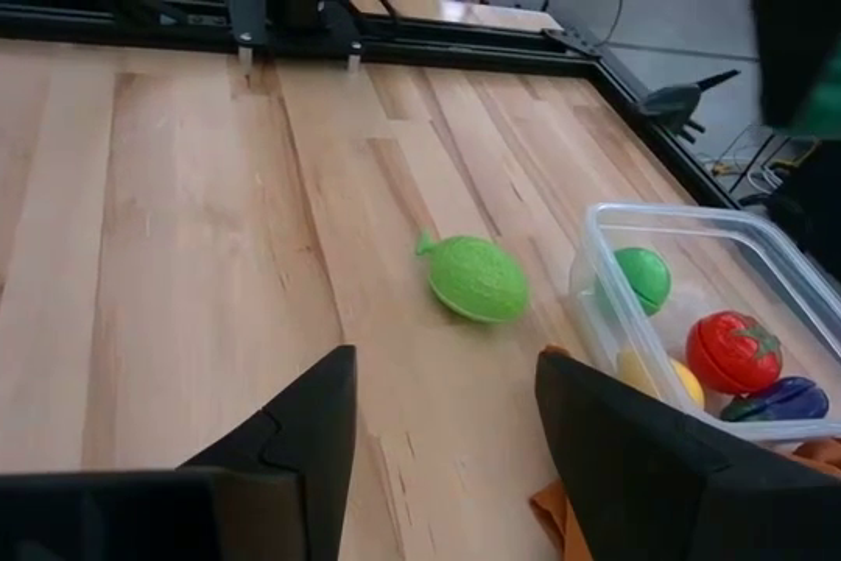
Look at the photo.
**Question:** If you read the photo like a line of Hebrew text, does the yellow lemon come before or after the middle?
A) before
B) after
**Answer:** A

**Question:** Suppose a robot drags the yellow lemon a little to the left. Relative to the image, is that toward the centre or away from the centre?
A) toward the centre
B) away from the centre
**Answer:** A

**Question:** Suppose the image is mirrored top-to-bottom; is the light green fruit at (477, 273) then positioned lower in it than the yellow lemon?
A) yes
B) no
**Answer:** A

